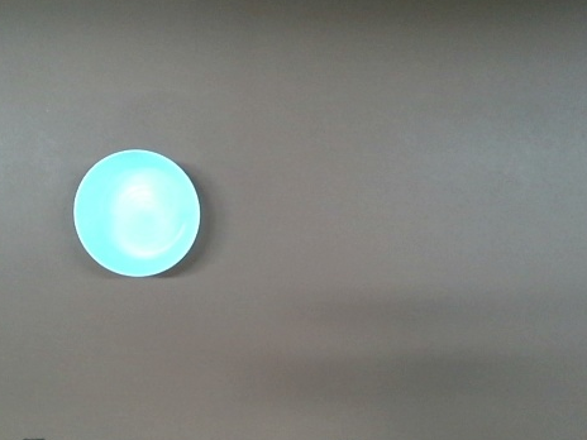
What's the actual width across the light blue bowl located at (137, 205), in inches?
4.8 in
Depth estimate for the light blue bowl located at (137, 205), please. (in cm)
50.0 cm
